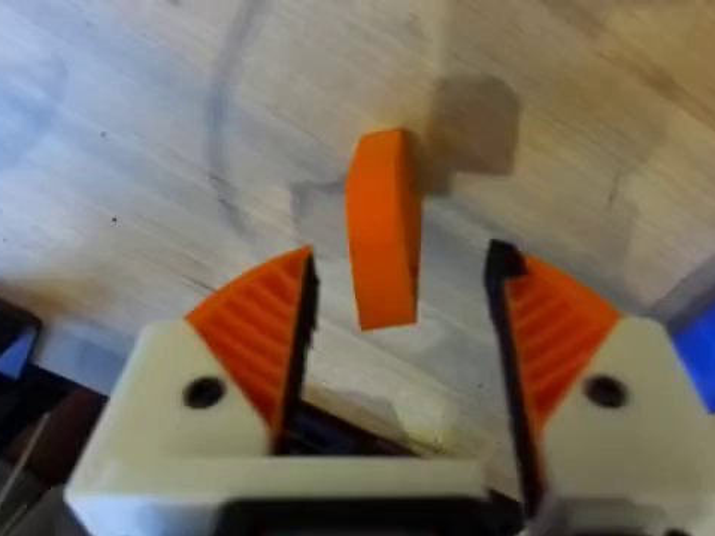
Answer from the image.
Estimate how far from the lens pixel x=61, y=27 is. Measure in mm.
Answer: 235 millimeters
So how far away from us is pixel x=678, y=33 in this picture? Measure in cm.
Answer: 21.2 centimeters
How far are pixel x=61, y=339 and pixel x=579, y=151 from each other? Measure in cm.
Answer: 30.0 centimeters
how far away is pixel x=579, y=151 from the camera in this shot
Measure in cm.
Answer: 24.1 centimeters
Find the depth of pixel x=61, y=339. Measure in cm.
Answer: 32.8 centimeters
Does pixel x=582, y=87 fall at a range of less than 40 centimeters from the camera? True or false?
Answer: true
